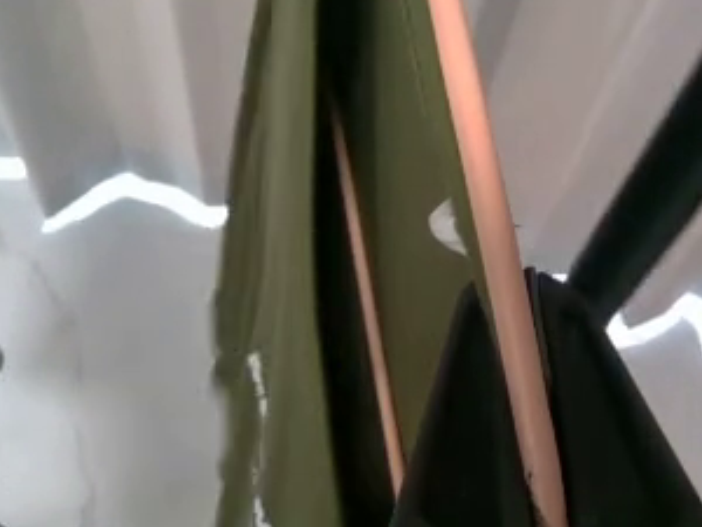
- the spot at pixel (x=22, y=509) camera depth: 1.10 m.
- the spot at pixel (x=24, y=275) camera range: 1.30 m.
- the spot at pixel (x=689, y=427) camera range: 1.25 m.
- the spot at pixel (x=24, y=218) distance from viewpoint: 1.36 m.
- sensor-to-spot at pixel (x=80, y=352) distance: 1.24 m.
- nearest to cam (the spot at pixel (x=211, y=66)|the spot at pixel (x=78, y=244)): The spot at pixel (x=211, y=66).
